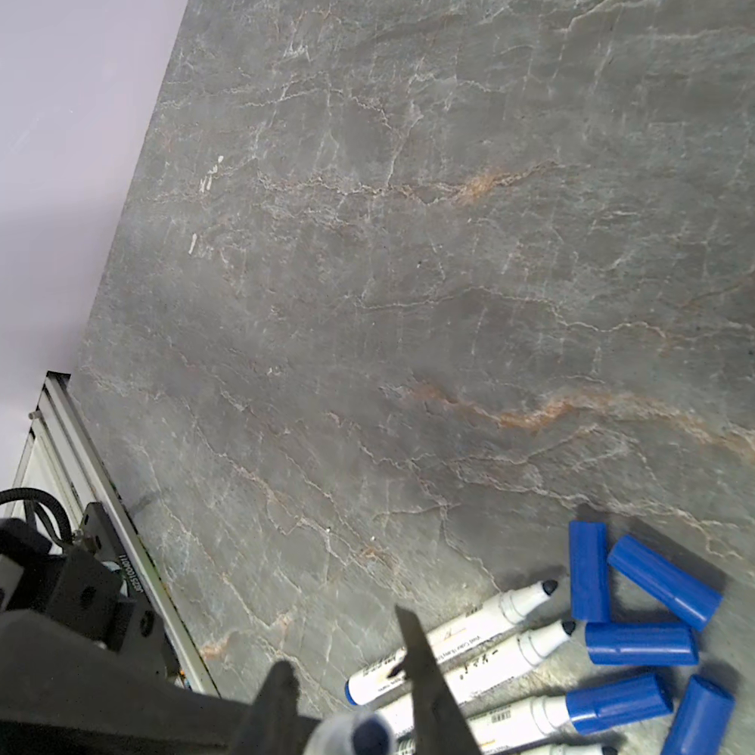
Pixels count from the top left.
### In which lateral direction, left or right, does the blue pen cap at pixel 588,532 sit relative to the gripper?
For the blue pen cap at pixel 588,532, it's right.

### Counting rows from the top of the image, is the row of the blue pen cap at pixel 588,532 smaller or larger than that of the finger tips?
The row number is smaller for the blue pen cap at pixel 588,532.

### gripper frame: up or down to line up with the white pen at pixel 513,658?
For pointing at the white pen at pixel 513,658, the required vertical shift in the end effector's frame is down.

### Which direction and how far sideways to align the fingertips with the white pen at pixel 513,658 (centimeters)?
6.7 centimeters right, approximately.

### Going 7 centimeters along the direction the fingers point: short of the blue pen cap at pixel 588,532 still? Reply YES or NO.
YES

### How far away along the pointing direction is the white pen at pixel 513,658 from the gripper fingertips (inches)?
About 3.1 inches, forward only.

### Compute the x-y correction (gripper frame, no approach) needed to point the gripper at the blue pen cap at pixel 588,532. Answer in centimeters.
The alignment correction needed for the blue pen cap at pixel 588,532 in the gripper's frame is 9.2 centimeters right and 4.3 centimeters down.

